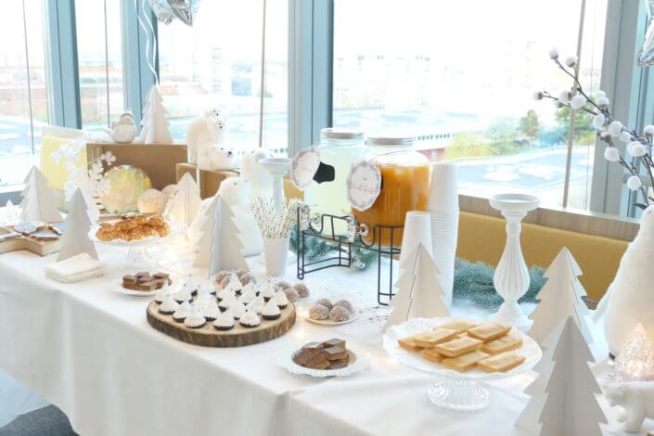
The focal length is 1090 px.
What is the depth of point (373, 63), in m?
3.914
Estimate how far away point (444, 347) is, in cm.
200.8
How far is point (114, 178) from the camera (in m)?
3.309
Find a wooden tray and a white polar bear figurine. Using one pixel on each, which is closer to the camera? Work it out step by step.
Wooden tray: pixel (218, 335), depth: about 229.4 cm
White polar bear figurine: pixel (242, 213), depth: about 291.8 cm
Compare the depths: 229.4 < 291.8
Closer: wooden tray
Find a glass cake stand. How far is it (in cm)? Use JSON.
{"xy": [452, 379], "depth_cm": 200.6}
